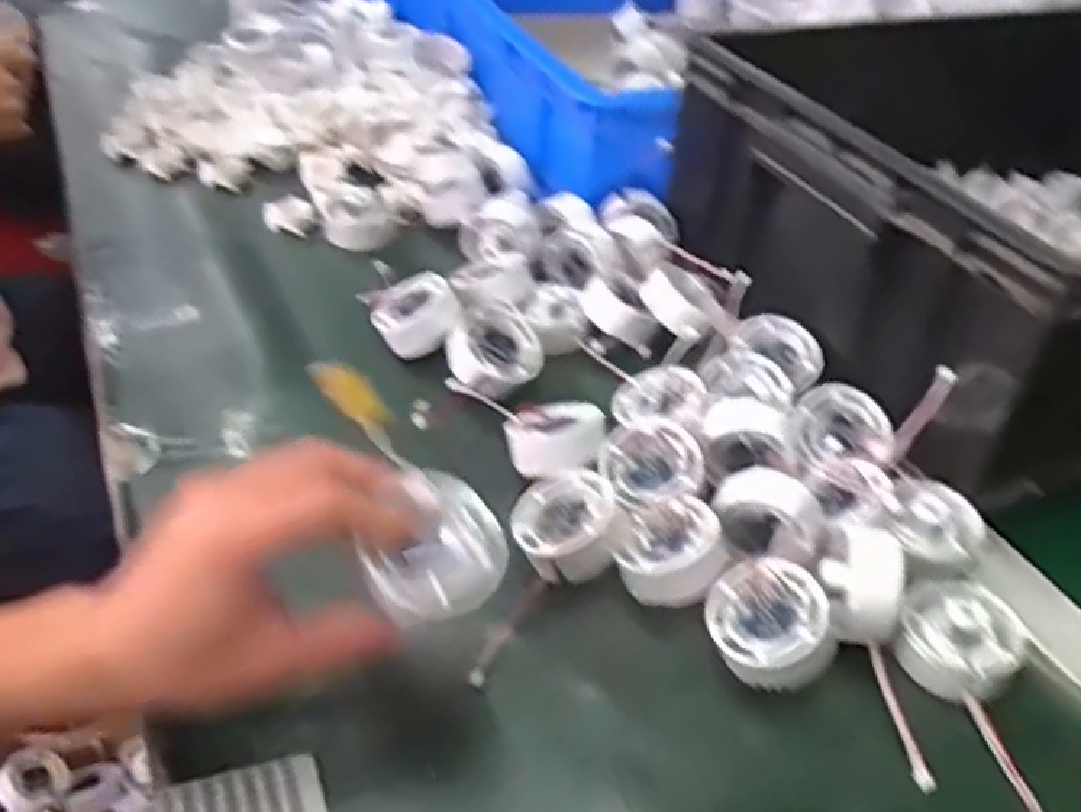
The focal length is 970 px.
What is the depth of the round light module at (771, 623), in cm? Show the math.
Edge pixels: (705, 623), (831, 623)
Physical size ≈ 6.0 cm
Apparent size = 831 - 705 = 126 px
Depth = focal length * physical size / apparent size = 970 * 6.0 / 126 = 46.2 cm
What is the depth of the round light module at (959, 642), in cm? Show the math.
Edge pixels: (891, 644), (1028, 644)
Physical size ≈ 6.6 cm
Apparent size = 1028 - 891 = 137 px
Depth = focal length * physical size / apparent size = 970 * 6.6 / 137 = 46.7 cm
